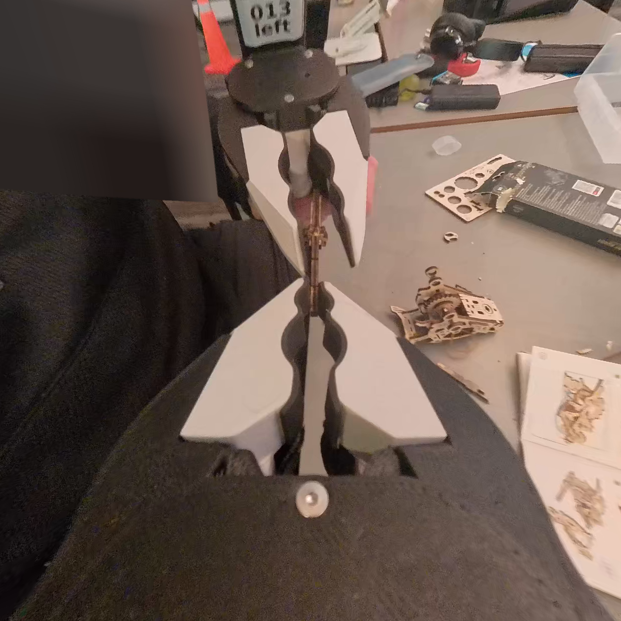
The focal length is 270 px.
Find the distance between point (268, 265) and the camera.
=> 39.9 centimeters.
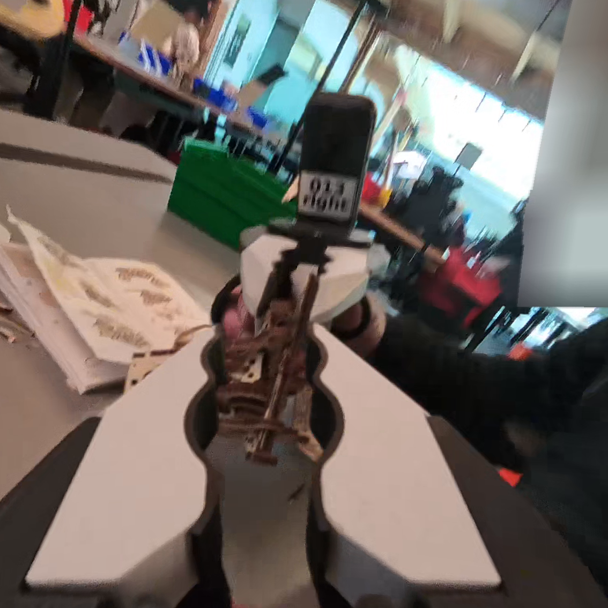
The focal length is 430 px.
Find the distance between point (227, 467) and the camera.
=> 26.6 centimeters.
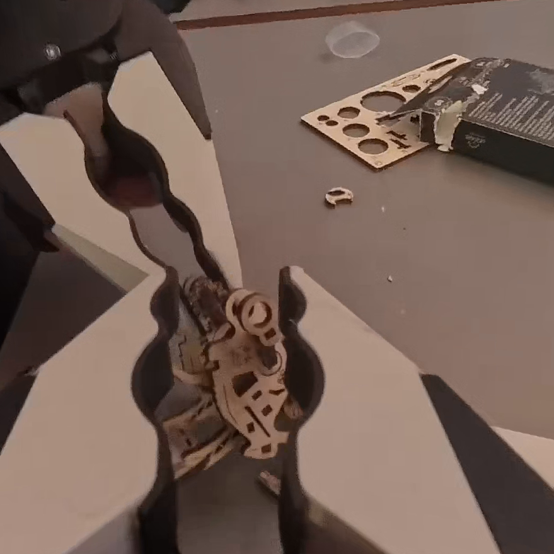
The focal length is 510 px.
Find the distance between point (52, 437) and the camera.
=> 7.5 centimeters.
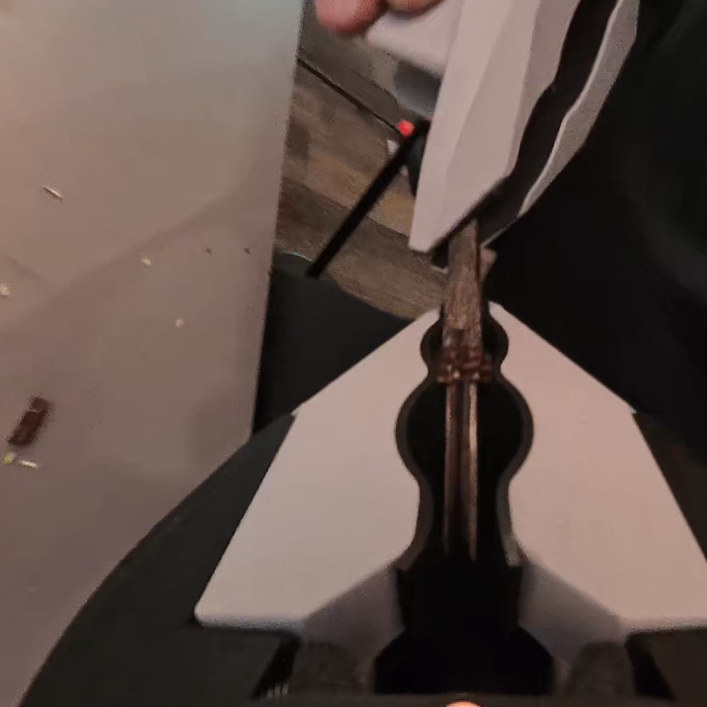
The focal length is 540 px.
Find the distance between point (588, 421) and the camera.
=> 8.6 centimeters.
